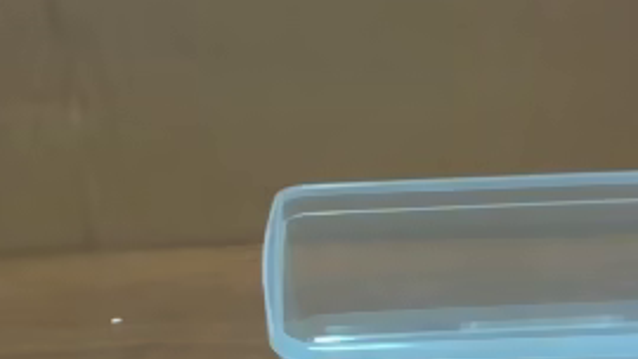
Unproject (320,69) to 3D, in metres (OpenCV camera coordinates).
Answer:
(0.001, -0.081, 0.590)

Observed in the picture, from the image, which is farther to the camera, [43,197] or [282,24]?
[43,197]

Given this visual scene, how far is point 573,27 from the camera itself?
1.927ft

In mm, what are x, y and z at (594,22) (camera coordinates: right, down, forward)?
(202, -114, 586)

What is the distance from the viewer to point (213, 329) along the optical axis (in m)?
0.504

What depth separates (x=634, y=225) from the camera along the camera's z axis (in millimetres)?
455

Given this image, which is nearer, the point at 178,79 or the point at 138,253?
the point at 178,79

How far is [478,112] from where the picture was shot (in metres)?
0.607

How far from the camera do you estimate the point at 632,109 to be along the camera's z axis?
612 millimetres

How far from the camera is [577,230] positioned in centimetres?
45.5

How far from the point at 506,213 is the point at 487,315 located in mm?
72

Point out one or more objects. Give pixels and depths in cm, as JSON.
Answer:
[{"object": "tub", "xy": [610, 353], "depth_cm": 27.9}]

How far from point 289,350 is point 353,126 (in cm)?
34.4

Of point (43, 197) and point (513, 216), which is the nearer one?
point (513, 216)

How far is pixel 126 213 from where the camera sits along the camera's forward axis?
626mm

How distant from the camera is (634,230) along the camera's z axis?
1.499ft

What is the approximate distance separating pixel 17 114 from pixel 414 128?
30.7cm

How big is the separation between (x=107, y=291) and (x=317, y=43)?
0.242 metres
